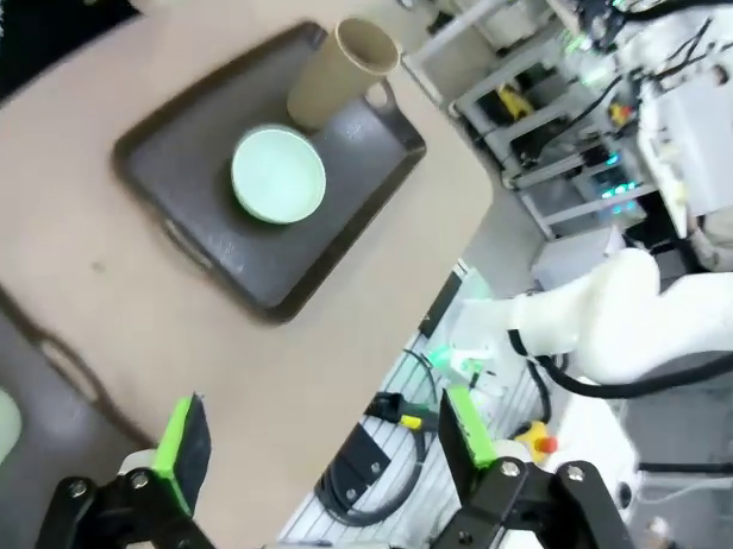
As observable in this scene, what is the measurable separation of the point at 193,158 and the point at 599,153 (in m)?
2.050

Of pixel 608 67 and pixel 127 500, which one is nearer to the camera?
pixel 127 500

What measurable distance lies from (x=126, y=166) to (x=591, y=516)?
508 mm

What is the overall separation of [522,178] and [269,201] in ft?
6.630

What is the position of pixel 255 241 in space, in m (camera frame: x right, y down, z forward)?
(-0.132, -0.039, 0.502)

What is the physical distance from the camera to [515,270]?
7.227ft

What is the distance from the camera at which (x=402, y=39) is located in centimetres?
207.3

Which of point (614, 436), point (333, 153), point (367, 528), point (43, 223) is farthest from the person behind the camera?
point (614, 436)

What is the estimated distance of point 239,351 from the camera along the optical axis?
47.0 cm

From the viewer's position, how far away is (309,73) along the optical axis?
0.482 meters

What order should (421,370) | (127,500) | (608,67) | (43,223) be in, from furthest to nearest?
1. (608,67)
2. (421,370)
3. (43,223)
4. (127,500)

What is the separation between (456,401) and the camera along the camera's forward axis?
0.418 ft

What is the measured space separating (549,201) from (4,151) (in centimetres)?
265.0

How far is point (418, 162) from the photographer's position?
64.1 centimetres

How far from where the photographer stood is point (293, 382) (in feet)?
1.633

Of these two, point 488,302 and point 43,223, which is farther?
point 488,302

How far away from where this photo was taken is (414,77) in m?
2.035

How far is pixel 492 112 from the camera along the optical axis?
2.144 meters

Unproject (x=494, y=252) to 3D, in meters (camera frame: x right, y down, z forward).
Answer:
(0.645, -0.112, 2.116)

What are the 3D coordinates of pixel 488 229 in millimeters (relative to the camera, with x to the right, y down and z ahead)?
(618, -226, 2125)

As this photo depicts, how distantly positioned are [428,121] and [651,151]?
163.4 cm

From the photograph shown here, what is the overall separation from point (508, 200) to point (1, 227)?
7.555ft
